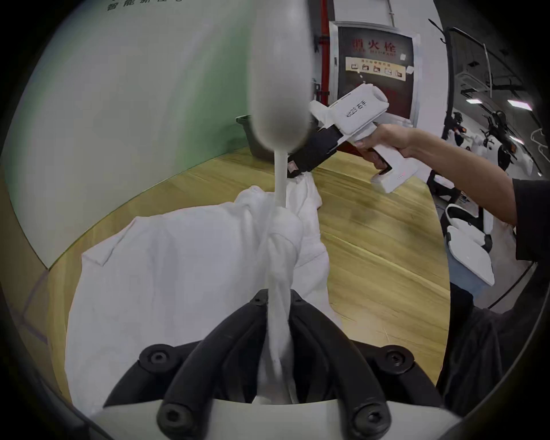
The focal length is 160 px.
Does the camera see the spot at pixel (x=175, y=278) from a shorter distance than the spot at pixel (x=177, y=327)? No.
Now find how far the spot at pixel (x=175, y=278) is from the spot at pixel (x=177, y=327). Tell me briefly. Somewhere around 64 mm.
At what distance from the camera does the spot at pixel (x=266, y=157) appear? Tell me briefly. Close to 516 mm.
Which one is closer to the lens, the spot at pixel (x=294, y=158) or the spot at pixel (x=176, y=291), in this image? Tell me briefly. The spot at pixel (x=176, y=291) is closer to the camera.
Along the viewing direction, how far away is the spot at pixel (x=378, y=137)? Tell me briefly. Estimated at 206 mm.
Please estimate how far the spot at pixel (x=266, y=157) lies from the spot at pixel (x=294, y=158). Tell me briefly. Looks like 284 mm.
What's the depth to the spot at pixel (x=332, y=306)? Tell me briefly. The camera is 171 mm from the spot at pixel (x=332, y=306).
